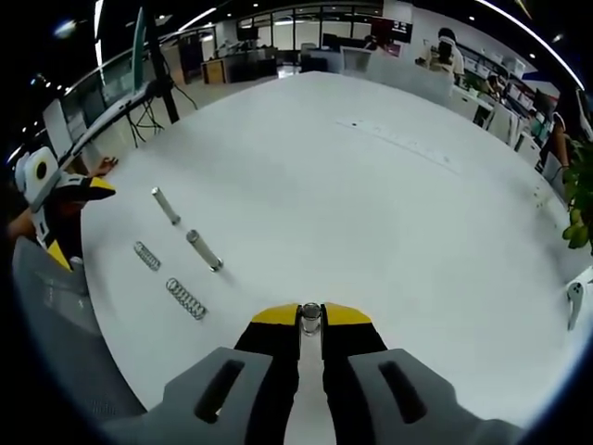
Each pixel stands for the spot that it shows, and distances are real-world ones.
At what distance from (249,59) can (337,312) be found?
544.7 centimetres

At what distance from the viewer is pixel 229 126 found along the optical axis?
39.6cm

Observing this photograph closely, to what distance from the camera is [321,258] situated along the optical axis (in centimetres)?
19.5

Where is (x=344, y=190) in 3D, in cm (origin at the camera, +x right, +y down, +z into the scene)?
(5.3, -3.7, 25.6)

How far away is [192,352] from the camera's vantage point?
128mm

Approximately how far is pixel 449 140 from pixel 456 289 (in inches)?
17.21

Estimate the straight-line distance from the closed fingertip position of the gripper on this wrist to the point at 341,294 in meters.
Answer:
0.055

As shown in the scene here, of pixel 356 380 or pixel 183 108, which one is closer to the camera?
pixel 356 380

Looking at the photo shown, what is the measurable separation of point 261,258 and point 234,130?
1.040 ft

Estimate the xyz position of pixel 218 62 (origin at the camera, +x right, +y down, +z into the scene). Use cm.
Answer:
(-215.3, -388.6, 339.3)

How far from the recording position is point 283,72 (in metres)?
3.892

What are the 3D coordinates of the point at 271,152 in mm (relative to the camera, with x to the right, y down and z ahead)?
(-55, -111, 316)

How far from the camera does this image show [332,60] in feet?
10.793

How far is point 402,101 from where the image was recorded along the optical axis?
1.882 feet

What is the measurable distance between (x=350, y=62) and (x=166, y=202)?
8.079ft

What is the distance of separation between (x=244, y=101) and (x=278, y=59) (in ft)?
16.427

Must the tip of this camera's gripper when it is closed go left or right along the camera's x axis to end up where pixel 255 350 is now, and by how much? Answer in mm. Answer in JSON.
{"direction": "left", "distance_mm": 23}

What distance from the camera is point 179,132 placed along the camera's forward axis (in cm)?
41.1

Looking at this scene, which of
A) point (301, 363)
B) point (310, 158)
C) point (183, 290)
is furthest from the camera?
point (310, 158)

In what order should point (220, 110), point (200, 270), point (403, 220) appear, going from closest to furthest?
point (200, 270) → point (403, 220) → point (220, 110)

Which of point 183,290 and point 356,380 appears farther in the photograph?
point 183,290

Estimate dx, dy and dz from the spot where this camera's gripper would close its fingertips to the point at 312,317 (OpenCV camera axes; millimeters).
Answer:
(1, -2, -17)

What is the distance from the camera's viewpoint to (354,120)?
0.410 metres

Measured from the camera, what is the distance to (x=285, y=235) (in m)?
0.212

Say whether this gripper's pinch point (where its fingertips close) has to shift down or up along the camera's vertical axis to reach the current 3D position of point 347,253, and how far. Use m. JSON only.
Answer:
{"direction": "up", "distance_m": 0.025}

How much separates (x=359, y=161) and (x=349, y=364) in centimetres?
29.5

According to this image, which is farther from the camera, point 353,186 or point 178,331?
point 353,186
